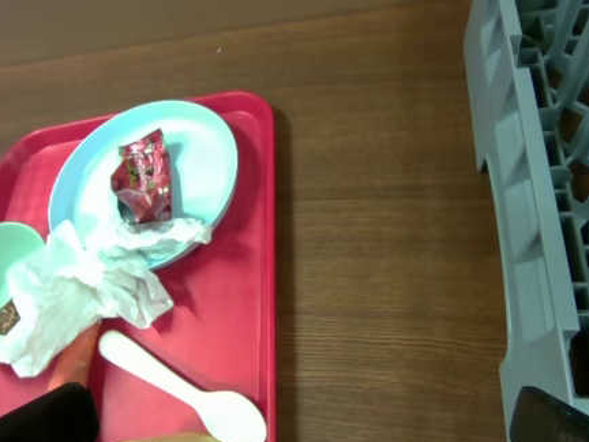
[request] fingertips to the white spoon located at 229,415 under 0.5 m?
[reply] yes
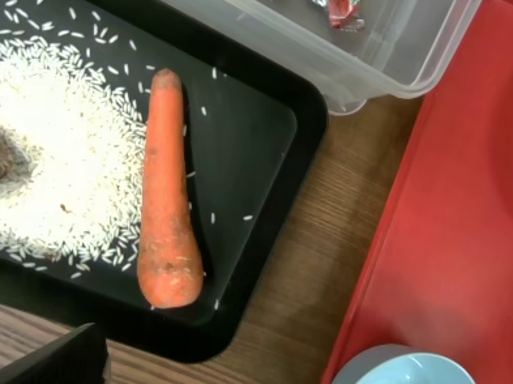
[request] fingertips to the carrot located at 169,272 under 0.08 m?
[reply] no
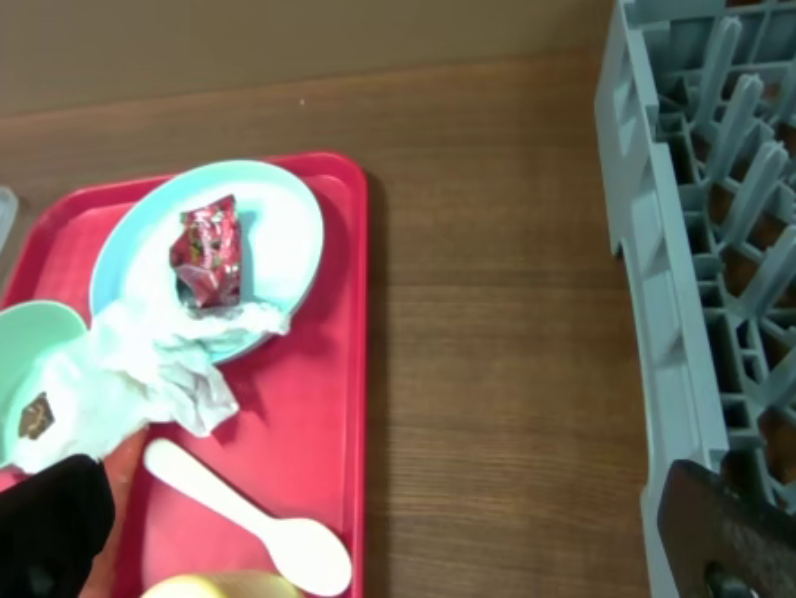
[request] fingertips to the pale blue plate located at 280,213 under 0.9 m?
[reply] yes
